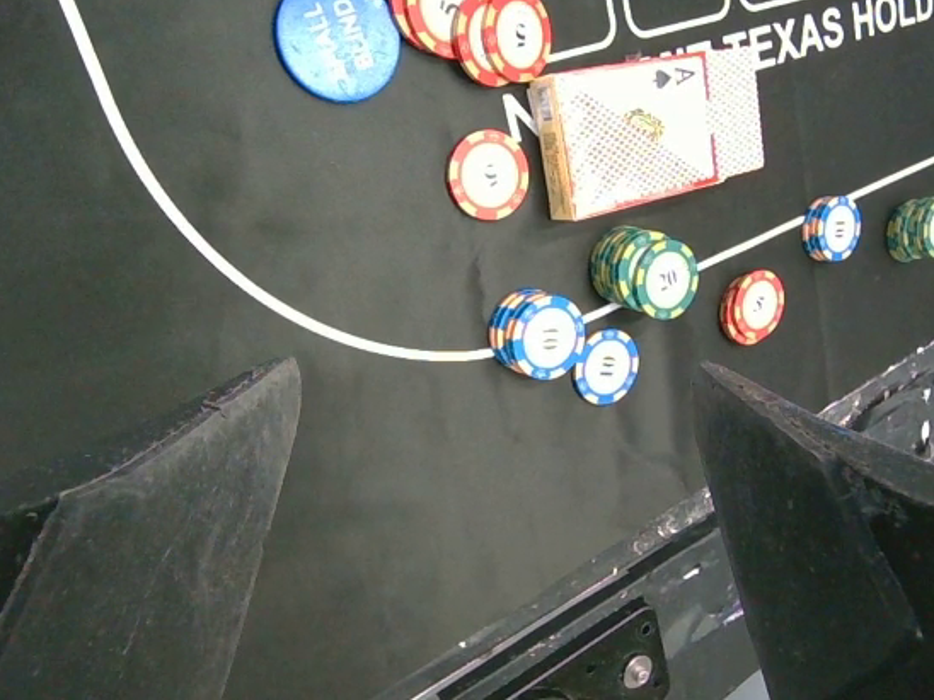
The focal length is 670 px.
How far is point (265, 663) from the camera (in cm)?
28.4
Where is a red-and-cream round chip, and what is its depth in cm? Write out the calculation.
Position in the image: (490, 167)
Opposite edges: (488, 130), (488, 220)
Span in pixels = 220 - 130 = 90 px
Physical span ~ 4.0 cm
Depth = focal length * physical span / span in pixels = 670 * 4.0 / 90 = 29.8 cm
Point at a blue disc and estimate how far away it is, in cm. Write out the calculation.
Position in the image: (338, 40)
Opposite edges: (275, 36), (399, 36)
Span in pixels = 399 - 275 = 124 px
Physical span ~ 4.8 cm
Depth = focal length * physical span / span in pixels = 670 * 4.8 / 124 = 25.9 cm
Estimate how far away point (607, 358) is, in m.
0.34
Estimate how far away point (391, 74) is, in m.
0.27
